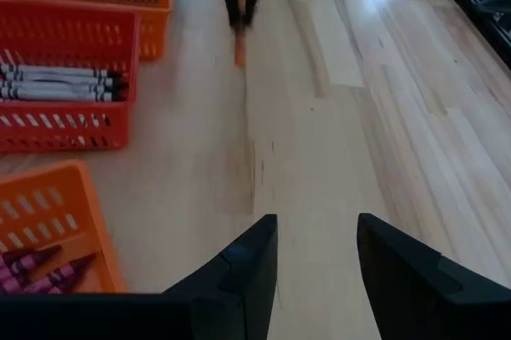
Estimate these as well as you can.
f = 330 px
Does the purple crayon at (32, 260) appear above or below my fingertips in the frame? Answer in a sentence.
The purple crayon at (32, 260) appears below the fingertips in the frame.
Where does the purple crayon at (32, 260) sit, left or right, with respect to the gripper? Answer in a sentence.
In the photo, the purple crayon at (32, 260) is found to the left of the gripper.
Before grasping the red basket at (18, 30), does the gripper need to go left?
Yes.
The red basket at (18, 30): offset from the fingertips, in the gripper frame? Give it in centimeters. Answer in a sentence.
In the end effector's own frame, reaching the red basket at (18, 30) takes a move of 21.4 centimeters left, 7.0 centimeters up and 17.2 centimeters forward.
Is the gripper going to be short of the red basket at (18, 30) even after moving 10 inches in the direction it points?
No.
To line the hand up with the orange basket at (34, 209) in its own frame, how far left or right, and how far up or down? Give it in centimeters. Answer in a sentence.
Aligning the claw with the orange basket at (34, 209) in gripper coordinates takes 14.8 centimeters left and 2.6 centimeters down.
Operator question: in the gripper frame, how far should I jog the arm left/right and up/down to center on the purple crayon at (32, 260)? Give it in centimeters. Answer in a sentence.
To line the gripper up with the purple crayon at (32, 260) in its own frame, it should move 15.5 centimeters left and 5.7 centimeters down.
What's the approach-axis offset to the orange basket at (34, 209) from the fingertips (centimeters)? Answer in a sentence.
Along the tool axis, the orange basket at (34, 209) sits beyond the tool tip by 6.2 centimeters.
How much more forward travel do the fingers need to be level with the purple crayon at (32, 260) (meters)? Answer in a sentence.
The along-axis distance from the fingertips to the purple crayon at (32, 260) works out to 0.059 meters.
